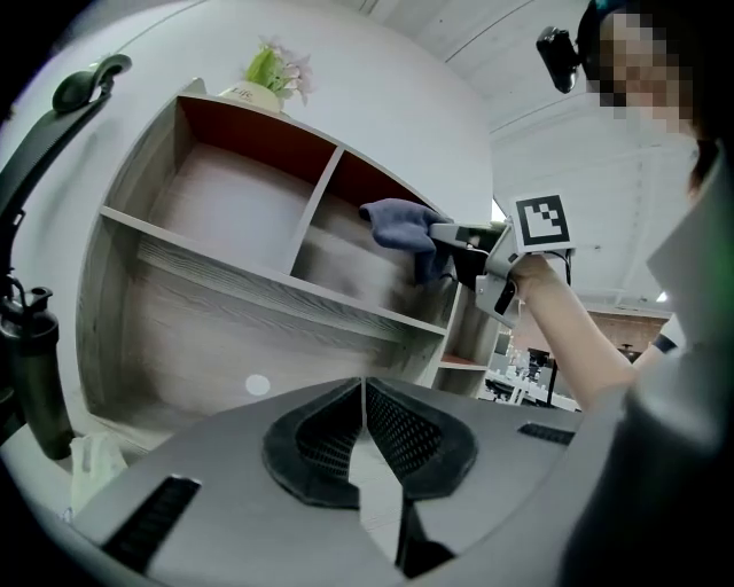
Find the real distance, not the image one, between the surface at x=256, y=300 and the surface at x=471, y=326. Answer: Around 0.606 m.
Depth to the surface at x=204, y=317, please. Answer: Around 0.248 m.
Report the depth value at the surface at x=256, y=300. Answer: Around 0.283 m.
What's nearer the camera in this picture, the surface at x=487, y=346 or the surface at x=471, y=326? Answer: The surface at x=487, y=346.
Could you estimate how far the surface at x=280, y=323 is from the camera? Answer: Around 0.309 m.
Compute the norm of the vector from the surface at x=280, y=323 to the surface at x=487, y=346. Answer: Around 0.561 m.
